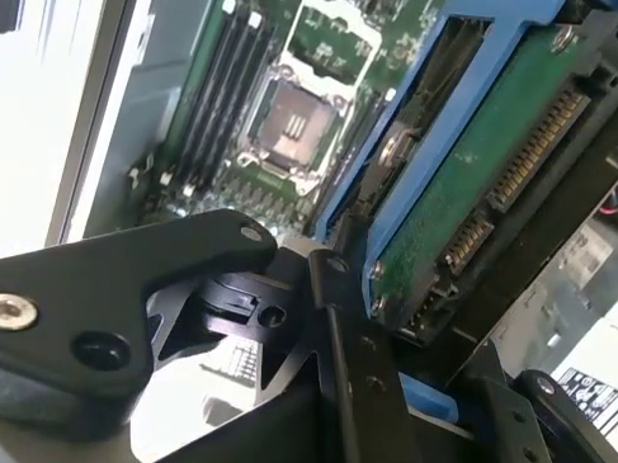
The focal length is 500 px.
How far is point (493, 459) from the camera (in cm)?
8.7
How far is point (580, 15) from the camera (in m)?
0.094
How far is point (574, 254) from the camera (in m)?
0.409
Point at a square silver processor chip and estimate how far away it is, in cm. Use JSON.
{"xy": [298, 121], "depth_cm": 42.5}
